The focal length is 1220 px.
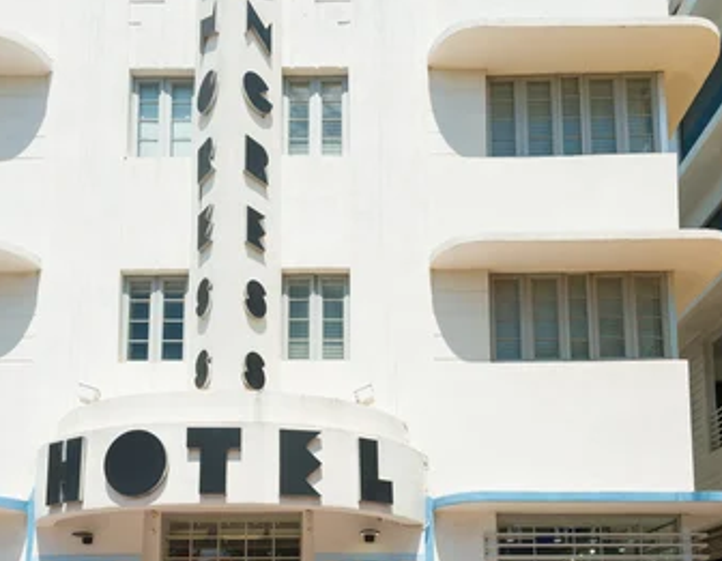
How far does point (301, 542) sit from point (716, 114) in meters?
16.0

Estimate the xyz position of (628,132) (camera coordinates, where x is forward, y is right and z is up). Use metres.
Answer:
(20.38, 4.36, 2.42)

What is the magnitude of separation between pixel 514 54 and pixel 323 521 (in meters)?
8.07

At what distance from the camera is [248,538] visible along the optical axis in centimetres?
1824

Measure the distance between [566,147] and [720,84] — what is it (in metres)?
11.9

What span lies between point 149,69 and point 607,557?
10.6 metres

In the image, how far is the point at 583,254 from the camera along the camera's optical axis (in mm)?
19109

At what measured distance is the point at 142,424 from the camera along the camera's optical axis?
52.7ft

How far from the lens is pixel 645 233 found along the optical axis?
742 inches

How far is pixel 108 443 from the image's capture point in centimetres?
1607

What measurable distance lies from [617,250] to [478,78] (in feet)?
12.3

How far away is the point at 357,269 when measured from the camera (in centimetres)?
1934

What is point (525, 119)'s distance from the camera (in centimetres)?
2047

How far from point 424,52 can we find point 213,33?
11.8 ft

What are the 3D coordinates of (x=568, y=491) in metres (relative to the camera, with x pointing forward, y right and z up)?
(18.17, 3.07, -3.13)

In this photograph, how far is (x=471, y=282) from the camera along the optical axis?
1947 cm

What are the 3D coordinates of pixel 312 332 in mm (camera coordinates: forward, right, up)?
(19146, -764, -813)

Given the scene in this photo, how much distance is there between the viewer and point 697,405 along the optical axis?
99.4ft
